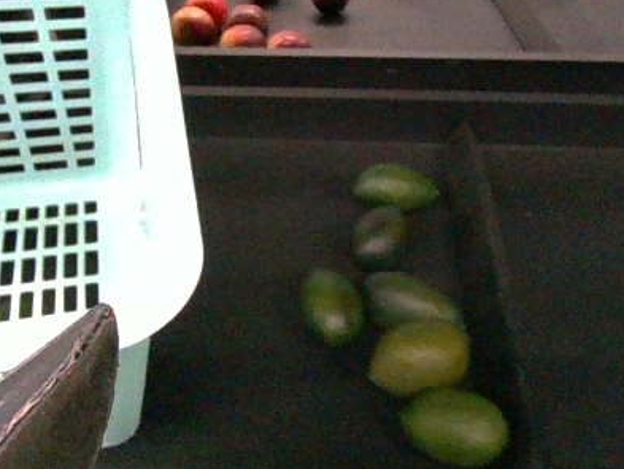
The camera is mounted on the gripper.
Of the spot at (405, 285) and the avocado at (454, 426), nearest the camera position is the avocado at (454, 426).
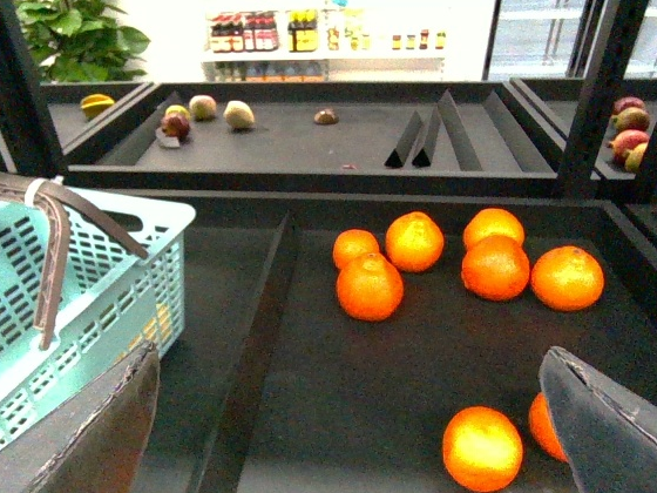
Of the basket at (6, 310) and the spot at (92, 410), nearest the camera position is the spot at (92, 410).
